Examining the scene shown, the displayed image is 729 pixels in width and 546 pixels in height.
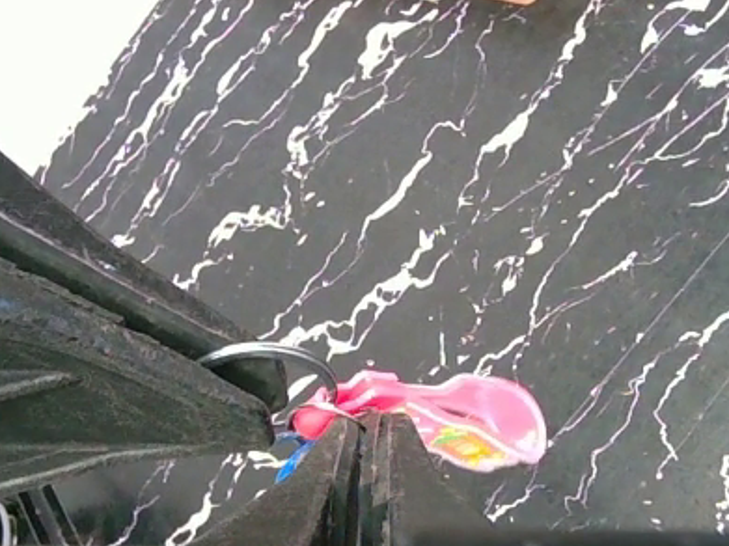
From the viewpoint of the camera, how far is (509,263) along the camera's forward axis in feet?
1.160

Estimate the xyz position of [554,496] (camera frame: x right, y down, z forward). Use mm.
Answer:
(80, 94, 297)

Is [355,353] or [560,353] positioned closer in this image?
[560,353]

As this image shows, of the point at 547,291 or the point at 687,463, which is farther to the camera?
the point at 547,291

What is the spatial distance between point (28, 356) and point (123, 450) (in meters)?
0.026

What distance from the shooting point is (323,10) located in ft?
1.676

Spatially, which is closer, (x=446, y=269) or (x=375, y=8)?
(x=446, y=269)

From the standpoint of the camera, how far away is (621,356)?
30.5 centimetres

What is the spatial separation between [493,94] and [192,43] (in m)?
0.283

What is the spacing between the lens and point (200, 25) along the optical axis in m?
0.588

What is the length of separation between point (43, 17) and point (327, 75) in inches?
10.97

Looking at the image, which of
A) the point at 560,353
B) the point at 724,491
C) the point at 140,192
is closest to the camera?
the point at 724,491

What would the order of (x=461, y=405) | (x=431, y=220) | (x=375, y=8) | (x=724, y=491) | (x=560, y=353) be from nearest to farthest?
(x=461, y=405)
(x=724, y=491)
(x=560, y=353)
(x=431, y=220)
(x=375, y=8)

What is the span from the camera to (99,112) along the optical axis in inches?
24.60

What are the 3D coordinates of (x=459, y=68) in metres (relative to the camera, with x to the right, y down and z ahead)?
(0.054, -0.115, 0.422)

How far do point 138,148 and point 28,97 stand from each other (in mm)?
137

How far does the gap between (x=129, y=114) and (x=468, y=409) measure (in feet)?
1.656

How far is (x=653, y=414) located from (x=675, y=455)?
1.9 centimetres

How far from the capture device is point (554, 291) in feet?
1.099

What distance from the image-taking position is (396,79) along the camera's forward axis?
447 millimetres

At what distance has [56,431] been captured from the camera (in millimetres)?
132

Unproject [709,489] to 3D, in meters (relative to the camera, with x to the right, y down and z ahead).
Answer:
(0.132, 0.082, 0.266)

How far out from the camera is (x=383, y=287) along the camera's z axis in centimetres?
39.1
